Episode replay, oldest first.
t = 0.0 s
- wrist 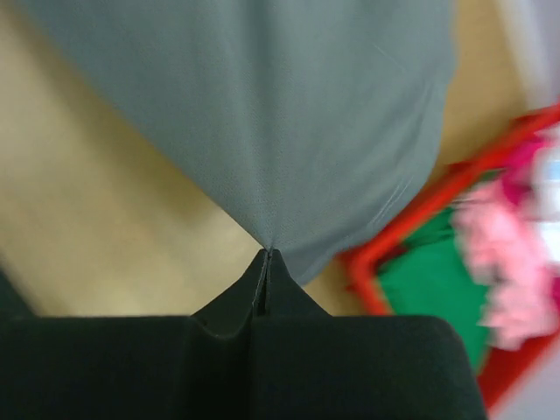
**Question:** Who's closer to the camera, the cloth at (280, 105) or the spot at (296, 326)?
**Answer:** The spot at (296, 326)

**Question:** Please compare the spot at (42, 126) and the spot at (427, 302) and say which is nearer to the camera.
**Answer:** The spot at (42, 126)

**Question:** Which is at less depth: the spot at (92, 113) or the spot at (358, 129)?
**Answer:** The spot at (92, 113)

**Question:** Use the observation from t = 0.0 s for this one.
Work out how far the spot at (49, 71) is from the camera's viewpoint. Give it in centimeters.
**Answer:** 30.4 cm

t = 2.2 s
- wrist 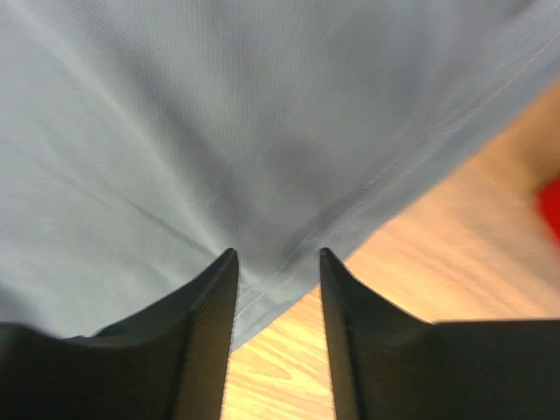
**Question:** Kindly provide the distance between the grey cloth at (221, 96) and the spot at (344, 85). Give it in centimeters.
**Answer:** 4.4 cm

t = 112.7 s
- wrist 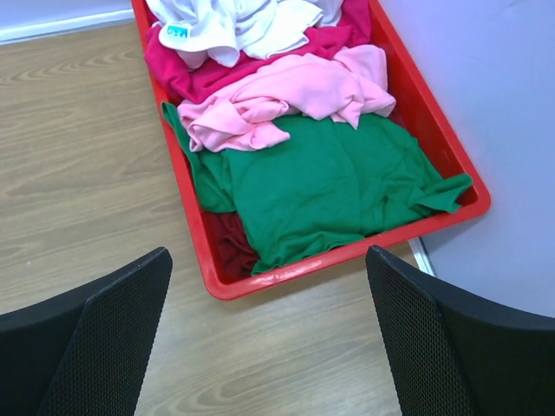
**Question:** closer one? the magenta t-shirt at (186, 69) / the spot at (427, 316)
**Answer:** The spot at (427, 316)

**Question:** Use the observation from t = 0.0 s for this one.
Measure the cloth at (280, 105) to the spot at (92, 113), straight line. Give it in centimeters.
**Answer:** 17.6 cm

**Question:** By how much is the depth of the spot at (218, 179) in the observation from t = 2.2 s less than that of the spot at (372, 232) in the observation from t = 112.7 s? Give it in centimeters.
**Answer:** 19.5 cm

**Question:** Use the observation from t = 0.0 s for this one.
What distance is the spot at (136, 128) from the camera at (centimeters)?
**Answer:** 33.0 cm

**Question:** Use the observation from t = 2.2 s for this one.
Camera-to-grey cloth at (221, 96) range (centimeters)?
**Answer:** 13.8 cm

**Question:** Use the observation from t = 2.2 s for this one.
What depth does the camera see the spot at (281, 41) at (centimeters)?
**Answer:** 12.5 cm

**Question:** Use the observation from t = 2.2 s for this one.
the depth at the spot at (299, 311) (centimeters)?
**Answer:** 20.6 cm

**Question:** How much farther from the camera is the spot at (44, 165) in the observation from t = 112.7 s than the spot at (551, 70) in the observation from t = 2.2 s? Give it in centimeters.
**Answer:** 28.8 cm

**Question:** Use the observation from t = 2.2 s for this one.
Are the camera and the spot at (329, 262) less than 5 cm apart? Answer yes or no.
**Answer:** No

